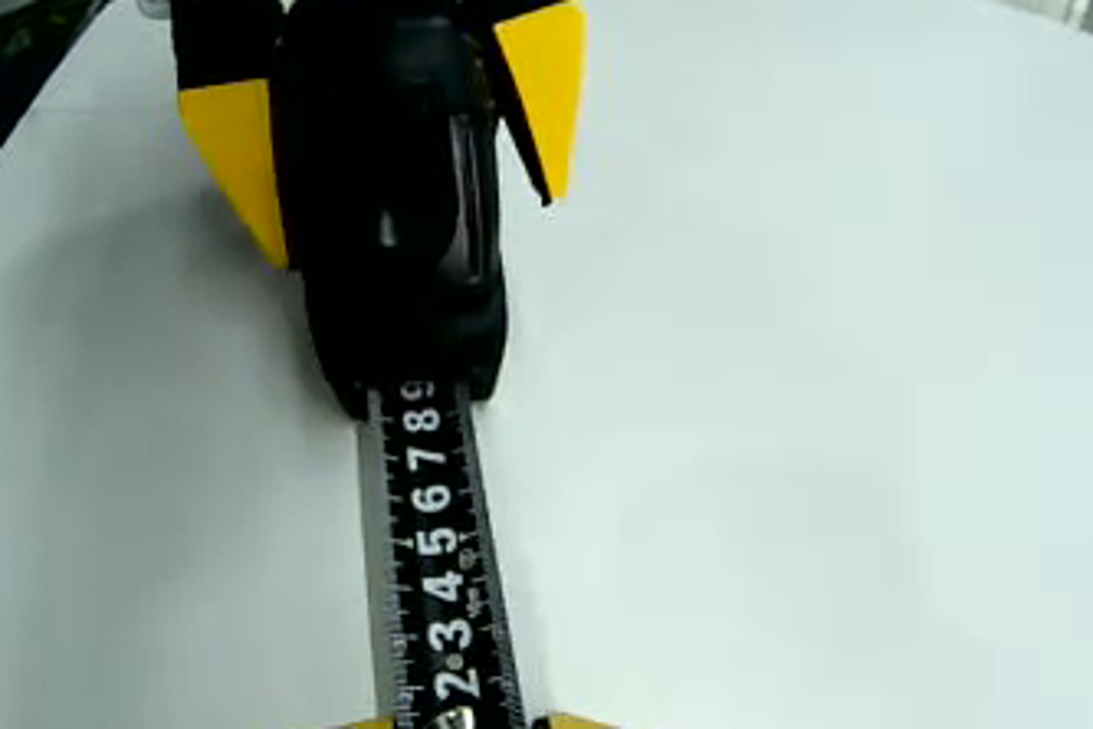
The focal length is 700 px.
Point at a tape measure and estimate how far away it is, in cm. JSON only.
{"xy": [457, 714], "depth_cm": 11.6}
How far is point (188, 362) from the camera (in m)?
0.187
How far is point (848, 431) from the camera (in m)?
0.166
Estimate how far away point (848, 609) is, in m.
0.138
